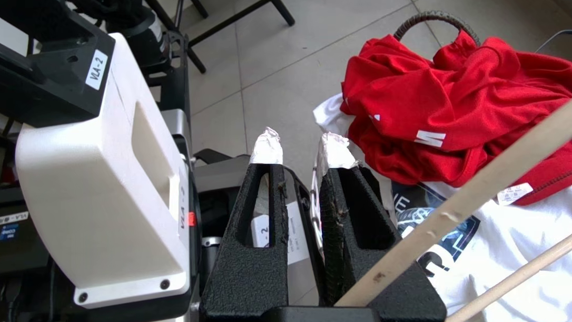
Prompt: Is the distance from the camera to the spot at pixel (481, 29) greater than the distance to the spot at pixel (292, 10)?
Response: No

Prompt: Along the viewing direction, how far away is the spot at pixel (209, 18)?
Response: Approx. 160.7 centimetres

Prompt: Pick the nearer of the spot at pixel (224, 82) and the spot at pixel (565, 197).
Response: The spot at pixel (565, 197)

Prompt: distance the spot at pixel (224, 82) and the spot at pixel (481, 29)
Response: Approx. 86.6 centimetres

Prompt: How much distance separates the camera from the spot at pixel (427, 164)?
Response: Approx. 35.6 centimetres

